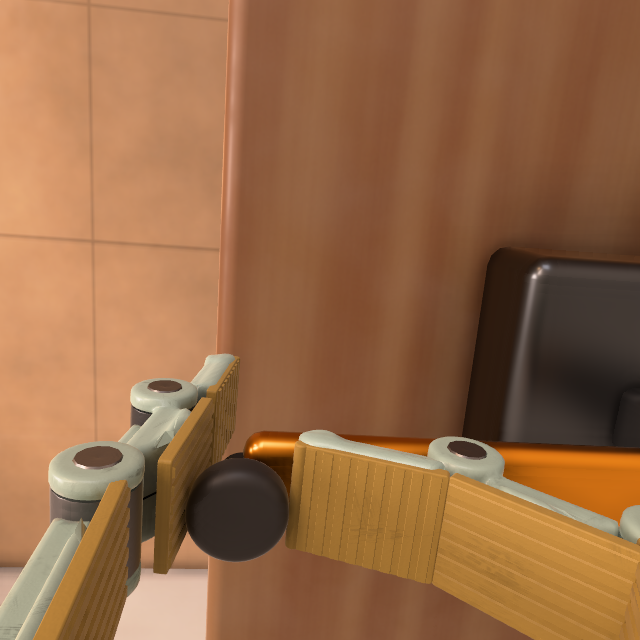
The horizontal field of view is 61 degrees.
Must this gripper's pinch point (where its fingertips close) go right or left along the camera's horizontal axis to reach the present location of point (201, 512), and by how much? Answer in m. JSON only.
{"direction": "left", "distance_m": 0.033}

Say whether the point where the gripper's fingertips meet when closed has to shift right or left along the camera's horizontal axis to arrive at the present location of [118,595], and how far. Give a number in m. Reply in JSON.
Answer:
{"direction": "left", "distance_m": 0.046}

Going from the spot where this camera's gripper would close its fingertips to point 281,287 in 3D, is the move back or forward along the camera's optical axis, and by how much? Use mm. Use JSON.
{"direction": "forward", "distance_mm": 67}

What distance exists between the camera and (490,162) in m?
0.263

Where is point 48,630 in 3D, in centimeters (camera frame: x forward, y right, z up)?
(7.9, -4.0, -4.5)

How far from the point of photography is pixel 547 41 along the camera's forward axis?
25.2 centimetres

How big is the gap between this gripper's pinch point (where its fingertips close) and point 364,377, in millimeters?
85

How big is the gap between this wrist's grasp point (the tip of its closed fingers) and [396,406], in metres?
0.095

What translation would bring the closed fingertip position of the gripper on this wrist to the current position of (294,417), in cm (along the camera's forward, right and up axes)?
(8.3, -1.6, -1.2)

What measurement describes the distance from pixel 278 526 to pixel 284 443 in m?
0.025

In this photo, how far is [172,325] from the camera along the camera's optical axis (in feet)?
3.464

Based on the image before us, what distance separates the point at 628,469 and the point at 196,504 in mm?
134

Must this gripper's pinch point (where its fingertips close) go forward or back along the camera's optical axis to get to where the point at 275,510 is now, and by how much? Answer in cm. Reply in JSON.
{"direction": "back", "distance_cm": 5.8}

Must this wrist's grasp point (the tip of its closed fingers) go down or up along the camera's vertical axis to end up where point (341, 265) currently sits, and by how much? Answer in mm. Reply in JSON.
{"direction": "up", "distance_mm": 66}

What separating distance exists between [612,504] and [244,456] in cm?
11.9

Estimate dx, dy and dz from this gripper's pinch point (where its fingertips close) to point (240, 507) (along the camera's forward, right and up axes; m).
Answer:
(-0.059, -0.023, -0.010)

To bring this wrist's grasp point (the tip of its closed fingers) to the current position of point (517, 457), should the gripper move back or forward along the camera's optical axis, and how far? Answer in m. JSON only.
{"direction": "back", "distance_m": 0.032}

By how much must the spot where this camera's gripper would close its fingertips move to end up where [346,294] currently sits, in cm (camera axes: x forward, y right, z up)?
(7.0, 1.1, 5.2)

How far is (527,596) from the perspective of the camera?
129 mm

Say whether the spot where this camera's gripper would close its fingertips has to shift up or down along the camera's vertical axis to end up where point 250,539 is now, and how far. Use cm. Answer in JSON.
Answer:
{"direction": "down", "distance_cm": 2.0}
